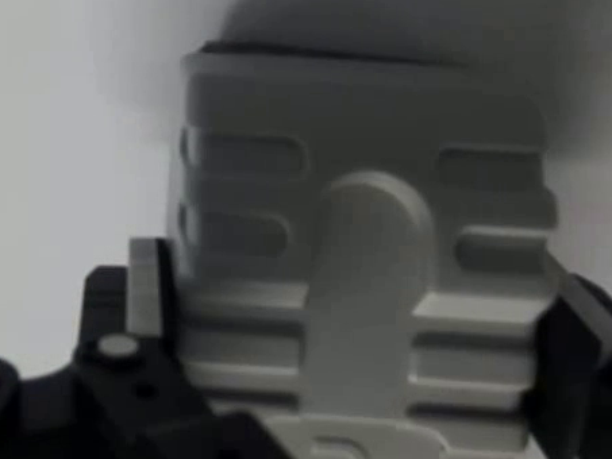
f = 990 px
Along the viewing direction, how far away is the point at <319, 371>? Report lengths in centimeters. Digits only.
15.9
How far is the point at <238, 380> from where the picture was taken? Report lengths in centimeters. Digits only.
15.6
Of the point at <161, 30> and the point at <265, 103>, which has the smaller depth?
point at <265, 103>
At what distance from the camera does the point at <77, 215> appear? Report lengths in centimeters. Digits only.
21.0
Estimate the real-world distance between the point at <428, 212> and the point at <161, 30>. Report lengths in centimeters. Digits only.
6.8
